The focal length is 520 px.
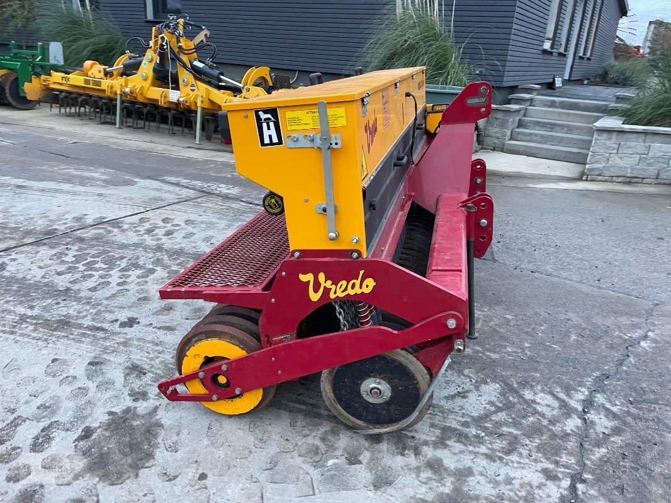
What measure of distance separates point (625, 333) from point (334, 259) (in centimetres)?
225

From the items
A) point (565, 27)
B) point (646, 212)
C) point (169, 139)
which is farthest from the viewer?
point (565, 27)

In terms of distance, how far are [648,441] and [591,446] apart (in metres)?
0.28

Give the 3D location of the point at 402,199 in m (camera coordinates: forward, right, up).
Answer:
(3.32, 0.42, 0.33)

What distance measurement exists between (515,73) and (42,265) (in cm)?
810

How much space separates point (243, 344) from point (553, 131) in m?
7.64

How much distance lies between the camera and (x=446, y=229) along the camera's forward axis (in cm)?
272

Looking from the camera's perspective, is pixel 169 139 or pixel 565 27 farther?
pixel 565 27

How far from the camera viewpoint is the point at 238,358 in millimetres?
2238

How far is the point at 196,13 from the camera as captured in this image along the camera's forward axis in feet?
37.6

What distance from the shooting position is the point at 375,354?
2.09 meters

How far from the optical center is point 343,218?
6.69 ft

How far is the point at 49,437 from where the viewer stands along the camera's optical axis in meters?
2.33

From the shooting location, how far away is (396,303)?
2.05m

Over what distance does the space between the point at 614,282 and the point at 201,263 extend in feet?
10.2

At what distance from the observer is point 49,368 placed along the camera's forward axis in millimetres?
2805

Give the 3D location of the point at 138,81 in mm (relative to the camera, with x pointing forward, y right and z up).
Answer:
(8734, -3282, 2841)

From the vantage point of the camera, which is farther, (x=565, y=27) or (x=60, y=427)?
(x=565, y=27)

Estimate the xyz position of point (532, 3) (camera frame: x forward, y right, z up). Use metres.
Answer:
(9.16, 3.44, 4.34)

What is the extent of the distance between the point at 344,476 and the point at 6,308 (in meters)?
2.57

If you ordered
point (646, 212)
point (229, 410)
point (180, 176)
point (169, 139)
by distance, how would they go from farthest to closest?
point (169, 139), point (180, 176), point (646, 212), point (229, 410)

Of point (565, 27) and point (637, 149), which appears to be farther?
point (565, 27)

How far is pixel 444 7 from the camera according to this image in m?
8.70
